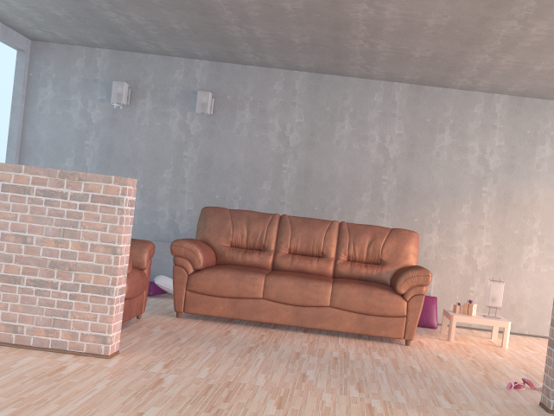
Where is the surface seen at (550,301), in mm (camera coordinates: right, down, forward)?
(2865, 974, 7826)

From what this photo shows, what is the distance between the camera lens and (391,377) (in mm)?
4819

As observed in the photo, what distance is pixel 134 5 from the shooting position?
20.6ft

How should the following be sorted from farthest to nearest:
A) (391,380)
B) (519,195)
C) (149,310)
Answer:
1. (519,195)
2. (149,310)
3. (391,380)

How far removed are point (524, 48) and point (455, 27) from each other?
72 centimetres

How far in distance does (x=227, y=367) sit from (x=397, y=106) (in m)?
4.25

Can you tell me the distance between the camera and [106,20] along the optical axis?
6931 millimetres

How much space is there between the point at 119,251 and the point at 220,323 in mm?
2071

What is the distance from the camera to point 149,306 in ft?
22.7

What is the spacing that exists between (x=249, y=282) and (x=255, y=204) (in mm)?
1891

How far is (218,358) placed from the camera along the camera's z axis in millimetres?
4842

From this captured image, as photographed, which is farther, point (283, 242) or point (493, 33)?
point (283, 242)

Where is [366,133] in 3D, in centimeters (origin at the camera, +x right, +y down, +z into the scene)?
(93, -78, 803)

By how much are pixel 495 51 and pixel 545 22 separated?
96cm

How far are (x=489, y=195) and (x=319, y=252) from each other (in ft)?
6.94

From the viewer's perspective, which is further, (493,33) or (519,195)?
(519,195)

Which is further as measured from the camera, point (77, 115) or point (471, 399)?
point (77, 115)

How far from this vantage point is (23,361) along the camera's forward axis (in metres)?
4.18

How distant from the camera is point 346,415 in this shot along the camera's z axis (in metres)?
3.73

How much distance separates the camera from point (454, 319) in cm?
680

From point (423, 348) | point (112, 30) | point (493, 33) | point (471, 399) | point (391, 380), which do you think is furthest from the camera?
point (112, 30)

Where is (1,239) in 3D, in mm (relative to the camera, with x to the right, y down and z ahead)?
(-1596, 184, 4553)

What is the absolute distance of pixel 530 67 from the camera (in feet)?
21.6
